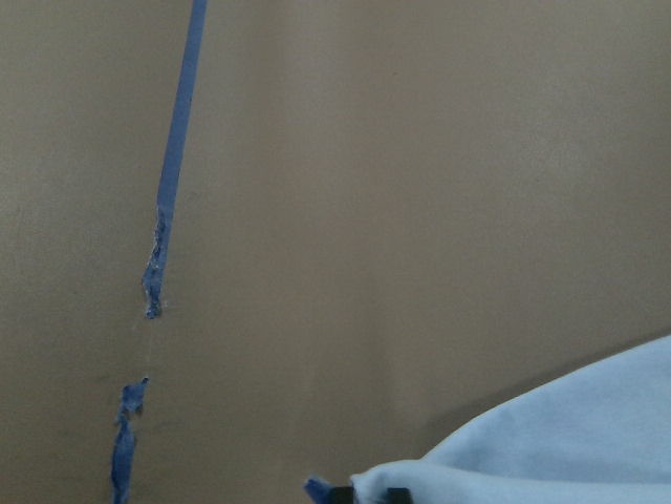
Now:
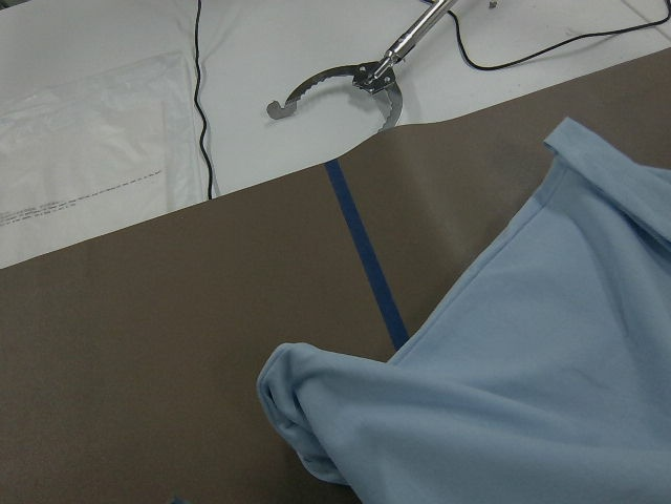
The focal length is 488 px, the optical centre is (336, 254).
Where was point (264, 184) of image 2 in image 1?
out of view
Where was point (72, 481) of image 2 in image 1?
out of view
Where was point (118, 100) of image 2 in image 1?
out of view
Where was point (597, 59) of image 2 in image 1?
out of view
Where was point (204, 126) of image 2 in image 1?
out of view
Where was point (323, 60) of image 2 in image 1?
out of view
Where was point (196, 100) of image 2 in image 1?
out of view
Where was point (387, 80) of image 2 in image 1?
out of view
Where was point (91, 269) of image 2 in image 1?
out of view
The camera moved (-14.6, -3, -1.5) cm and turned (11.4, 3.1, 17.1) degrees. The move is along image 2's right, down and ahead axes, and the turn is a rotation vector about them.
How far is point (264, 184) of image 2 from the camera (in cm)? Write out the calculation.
Same point in image 1: out of view, so can't triangulate
Depth by eye: about 36.8 cm
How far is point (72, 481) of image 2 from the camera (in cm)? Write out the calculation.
Same point in image 1: out of view, so can't triangulate
Depth by eye: about 27.2 cm
